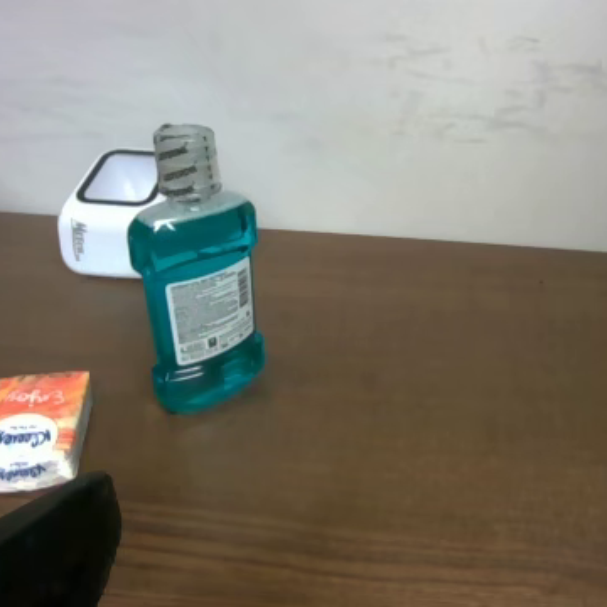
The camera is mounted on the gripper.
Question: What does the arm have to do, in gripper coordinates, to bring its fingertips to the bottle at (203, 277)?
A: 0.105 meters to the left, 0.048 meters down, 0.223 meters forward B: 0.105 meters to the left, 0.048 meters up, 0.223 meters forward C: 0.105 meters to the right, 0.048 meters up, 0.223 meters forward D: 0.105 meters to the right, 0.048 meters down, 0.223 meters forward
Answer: A: 0.105 meters to the left, 0.048 meters down, 0.223 meters forward

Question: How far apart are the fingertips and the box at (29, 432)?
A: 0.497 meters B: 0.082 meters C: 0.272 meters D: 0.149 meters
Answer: C: 0.272 meters

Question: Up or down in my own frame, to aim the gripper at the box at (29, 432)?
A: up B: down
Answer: B: down

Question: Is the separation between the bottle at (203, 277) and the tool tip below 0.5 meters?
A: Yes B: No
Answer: A: Yes

